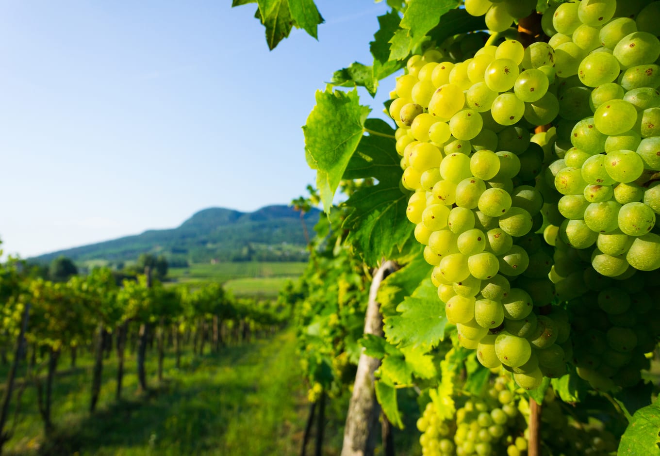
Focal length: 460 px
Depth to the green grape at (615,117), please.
171 mm

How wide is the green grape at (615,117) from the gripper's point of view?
16 mm

